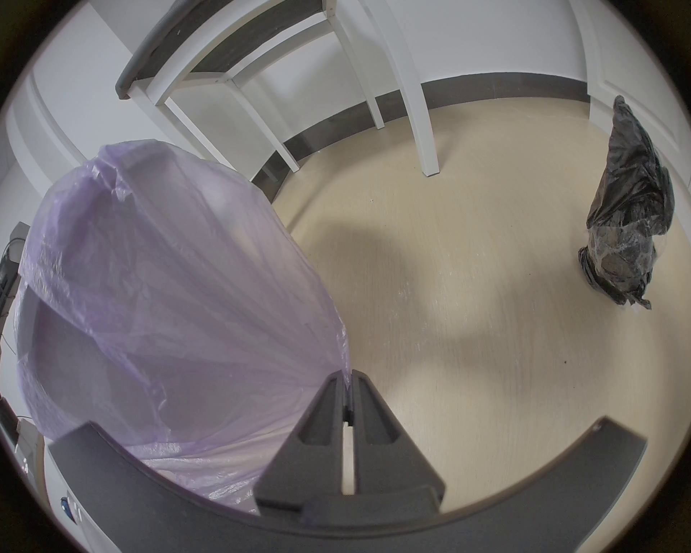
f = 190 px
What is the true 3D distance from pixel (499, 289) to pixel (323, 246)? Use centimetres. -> It's about 26.9 centimetres.
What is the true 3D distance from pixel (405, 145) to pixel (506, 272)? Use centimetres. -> It's about 38.9 centimetres.
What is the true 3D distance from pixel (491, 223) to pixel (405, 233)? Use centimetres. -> It's about 12.1 centimetres.
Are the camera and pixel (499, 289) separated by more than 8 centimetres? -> Yes.
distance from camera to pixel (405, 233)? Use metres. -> That's 0.258 metres.
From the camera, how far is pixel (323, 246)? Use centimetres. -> It's roughly 32.4 centimetres from the lens.
